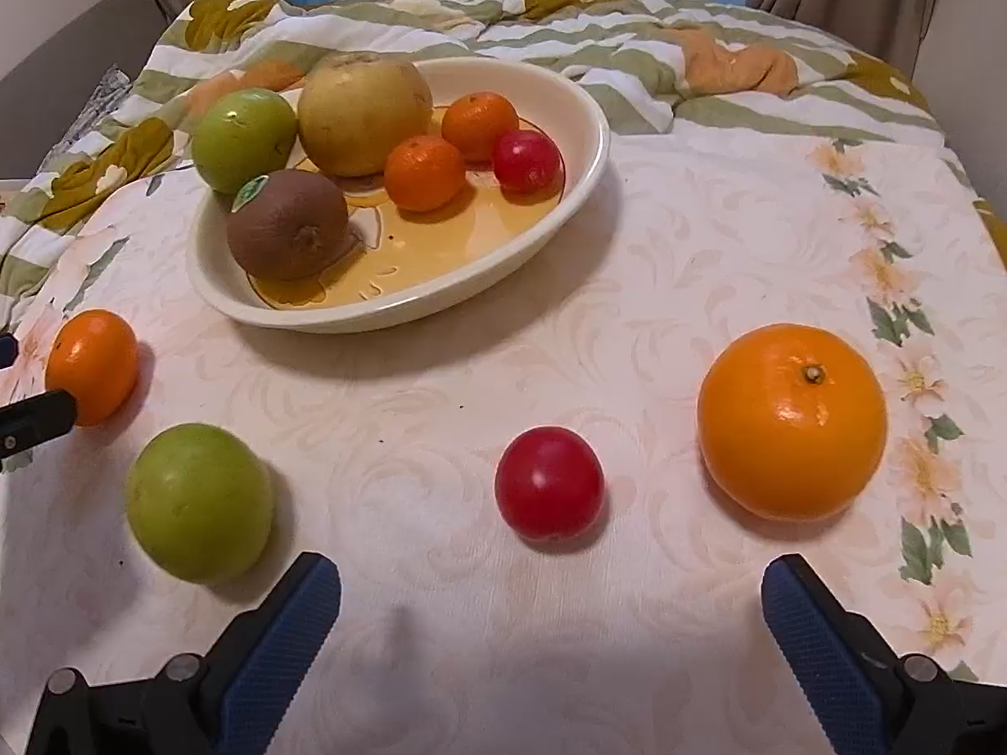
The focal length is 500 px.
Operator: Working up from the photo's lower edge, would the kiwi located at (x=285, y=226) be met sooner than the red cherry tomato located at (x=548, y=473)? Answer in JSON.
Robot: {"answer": "no"}
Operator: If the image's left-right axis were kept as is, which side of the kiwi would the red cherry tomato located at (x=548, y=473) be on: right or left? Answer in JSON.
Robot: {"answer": "right"}
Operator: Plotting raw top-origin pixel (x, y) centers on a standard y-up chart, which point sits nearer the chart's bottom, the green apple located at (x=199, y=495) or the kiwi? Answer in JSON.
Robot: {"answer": "the kiwi"}
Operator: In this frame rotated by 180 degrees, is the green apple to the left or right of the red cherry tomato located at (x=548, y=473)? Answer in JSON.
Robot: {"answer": "right"}
